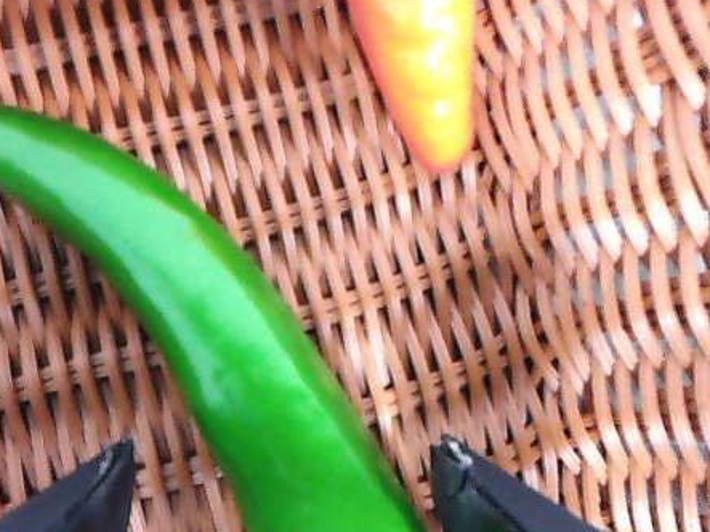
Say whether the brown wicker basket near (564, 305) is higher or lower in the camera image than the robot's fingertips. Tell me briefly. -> In the camera image, the brown wicker basket near (564, 305) appears higher than the robot's fingertips.
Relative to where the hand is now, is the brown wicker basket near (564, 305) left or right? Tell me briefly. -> From what I can see, right.
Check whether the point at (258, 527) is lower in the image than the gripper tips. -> Yes.
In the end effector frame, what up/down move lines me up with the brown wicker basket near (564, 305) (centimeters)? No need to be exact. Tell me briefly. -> Should be 2 cm up.
